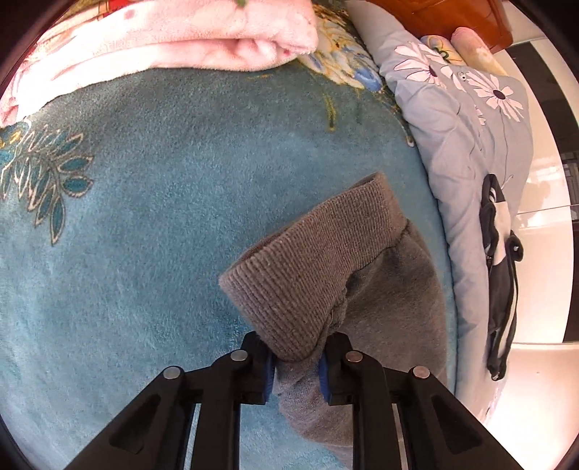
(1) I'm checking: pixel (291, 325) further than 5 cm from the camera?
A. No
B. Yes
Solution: B.
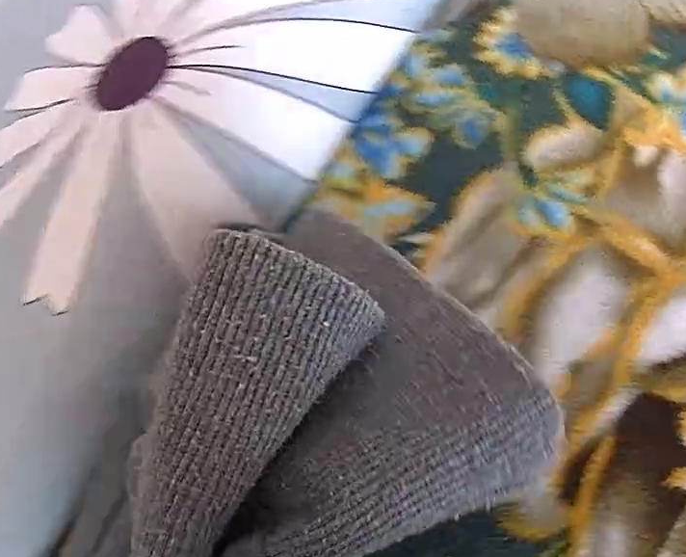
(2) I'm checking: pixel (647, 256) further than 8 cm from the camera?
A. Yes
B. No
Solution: A.
